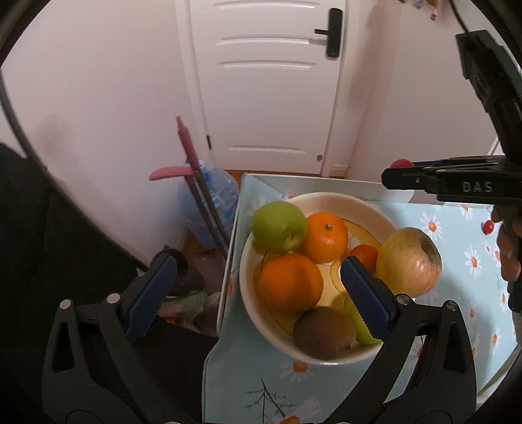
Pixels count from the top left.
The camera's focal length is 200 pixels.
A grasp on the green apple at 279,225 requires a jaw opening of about 53 millimetres.
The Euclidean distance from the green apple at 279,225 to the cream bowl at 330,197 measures 105 millimetres.
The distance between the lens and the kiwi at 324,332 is 125 millimetres.
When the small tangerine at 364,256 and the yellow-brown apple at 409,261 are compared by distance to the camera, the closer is the yellow-brown apple.
